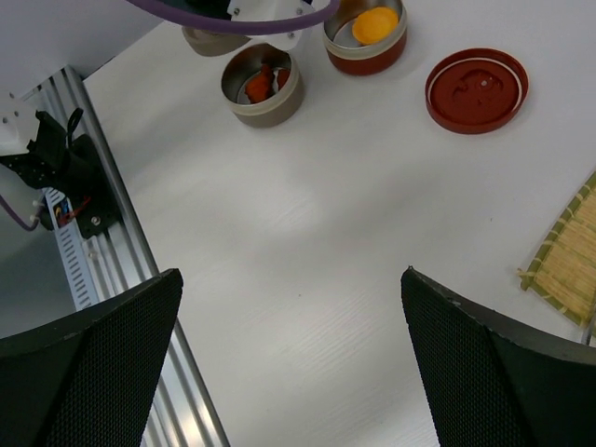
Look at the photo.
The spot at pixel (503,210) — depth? 0.407 m
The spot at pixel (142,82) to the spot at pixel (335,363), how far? 0.579 m
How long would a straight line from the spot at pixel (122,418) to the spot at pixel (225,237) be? 0.403 m
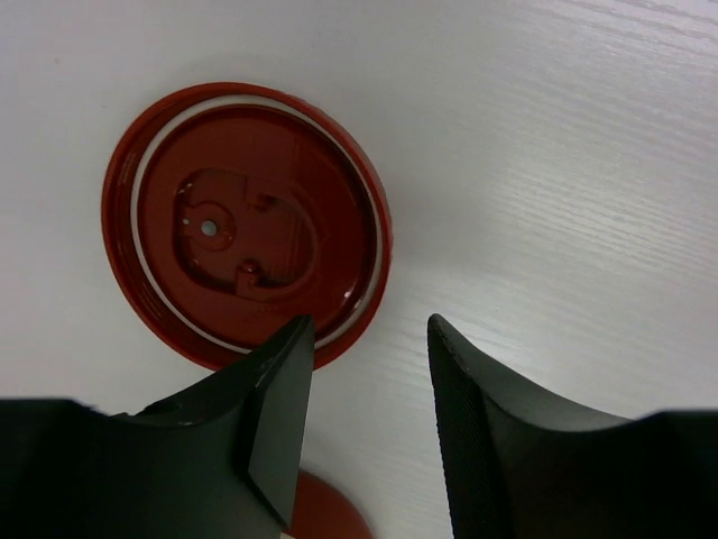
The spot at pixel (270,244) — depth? 0.179 m
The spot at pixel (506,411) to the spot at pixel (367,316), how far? 0.110 m
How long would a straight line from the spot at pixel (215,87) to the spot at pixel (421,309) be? 0.116 m
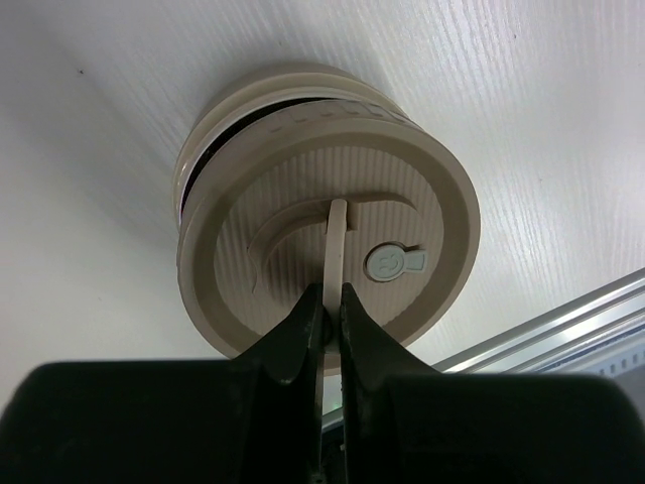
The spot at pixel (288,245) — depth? 0.136 m
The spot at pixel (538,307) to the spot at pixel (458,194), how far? 0.220 m
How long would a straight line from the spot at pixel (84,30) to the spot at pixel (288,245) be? 0.125 m
